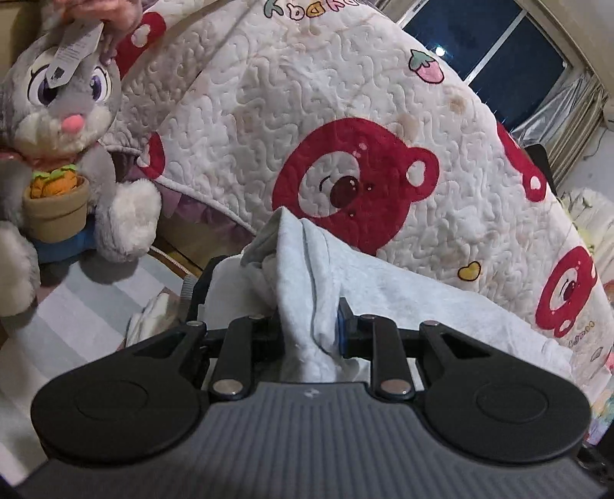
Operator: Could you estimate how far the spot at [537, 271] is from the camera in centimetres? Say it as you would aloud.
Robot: Forty-four centimetres.
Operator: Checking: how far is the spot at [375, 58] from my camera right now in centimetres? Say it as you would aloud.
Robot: Thirty-six centimetres.
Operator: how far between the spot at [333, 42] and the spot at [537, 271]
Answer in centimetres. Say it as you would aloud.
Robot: Fifty-six centimetres.
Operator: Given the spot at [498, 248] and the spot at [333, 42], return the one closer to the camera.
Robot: The spot at [333, 42].
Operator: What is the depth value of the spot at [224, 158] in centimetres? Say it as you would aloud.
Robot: Forty-two centimetres.
